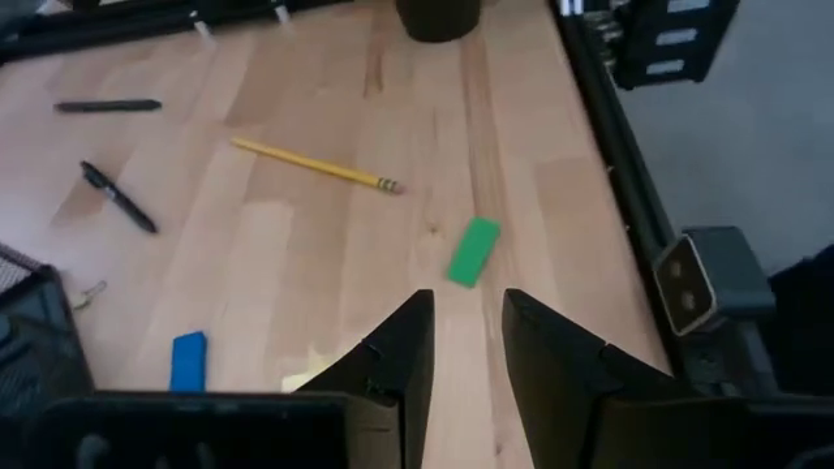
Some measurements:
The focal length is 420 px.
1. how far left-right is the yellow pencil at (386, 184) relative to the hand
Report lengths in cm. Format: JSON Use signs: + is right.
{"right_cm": -3.8}
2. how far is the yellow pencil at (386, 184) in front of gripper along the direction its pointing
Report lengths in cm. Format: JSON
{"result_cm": 23.1}
